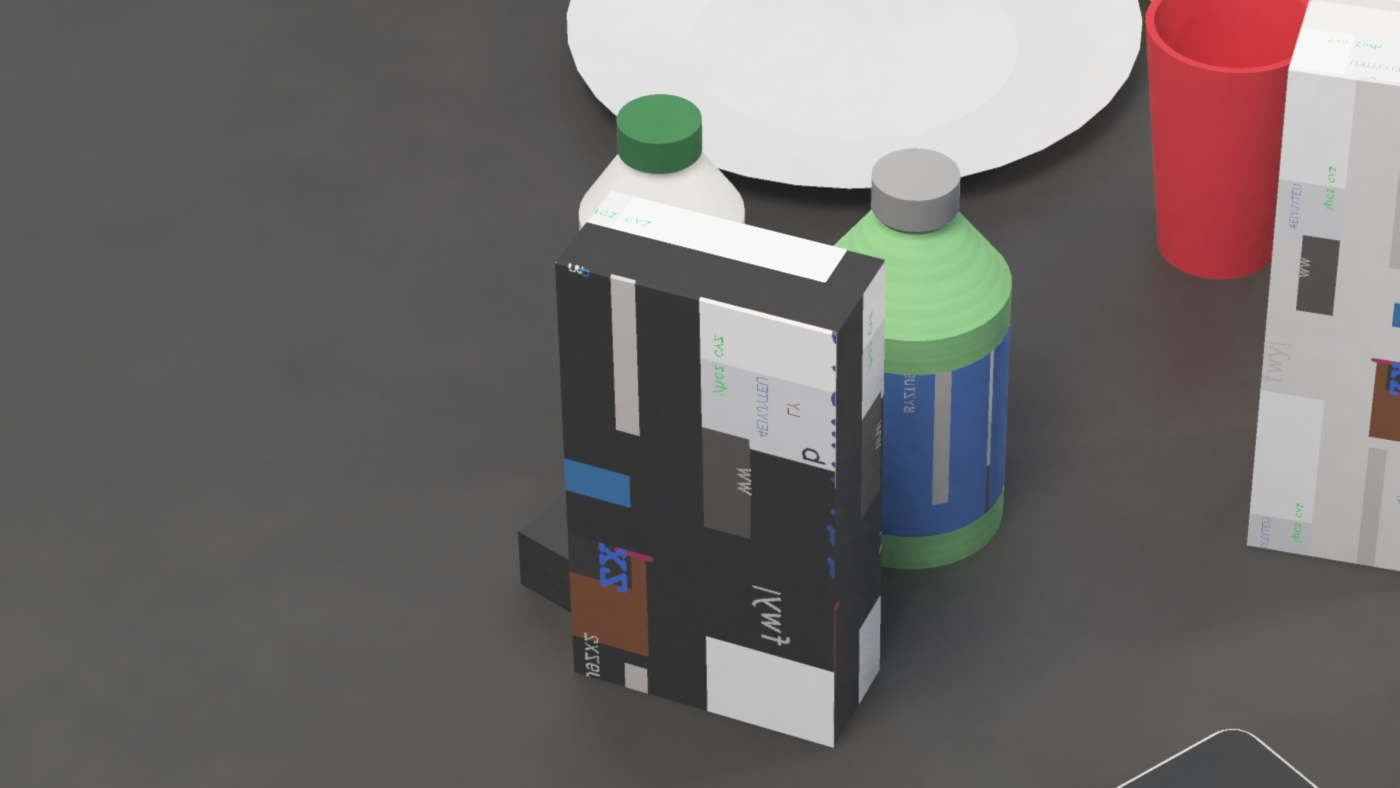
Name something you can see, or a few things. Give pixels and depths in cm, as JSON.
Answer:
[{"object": "box", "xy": [723, 463], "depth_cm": 137.4}, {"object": "bottle", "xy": [937, 362], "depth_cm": 144.5}]

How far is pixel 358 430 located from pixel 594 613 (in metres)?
0.166

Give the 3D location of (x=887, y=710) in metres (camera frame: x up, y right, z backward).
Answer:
(-0.108, 0.064, -1.448)

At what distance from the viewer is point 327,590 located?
1.499 metres

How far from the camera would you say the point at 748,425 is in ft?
4.459

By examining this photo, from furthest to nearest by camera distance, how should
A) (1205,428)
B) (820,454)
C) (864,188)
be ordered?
(864,188)
(1205,428)
(820,454)

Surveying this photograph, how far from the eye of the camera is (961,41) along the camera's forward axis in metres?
1.749

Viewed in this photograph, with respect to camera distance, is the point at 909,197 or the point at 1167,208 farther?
the point at 1167,208

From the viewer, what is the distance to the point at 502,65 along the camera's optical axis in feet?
5.735

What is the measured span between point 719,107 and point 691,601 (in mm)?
348

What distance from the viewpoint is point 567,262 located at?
4.431 ft

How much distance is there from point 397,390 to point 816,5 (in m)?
0.294

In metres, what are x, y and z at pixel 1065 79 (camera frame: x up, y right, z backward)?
(0.127, 0.147, -1.713)

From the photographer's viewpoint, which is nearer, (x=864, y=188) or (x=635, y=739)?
(x=635, y=739)

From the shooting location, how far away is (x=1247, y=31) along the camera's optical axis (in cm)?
161.6

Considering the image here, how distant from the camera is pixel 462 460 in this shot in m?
1.553

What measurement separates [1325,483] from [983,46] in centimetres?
33.2

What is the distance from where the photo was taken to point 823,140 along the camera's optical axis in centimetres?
169.5
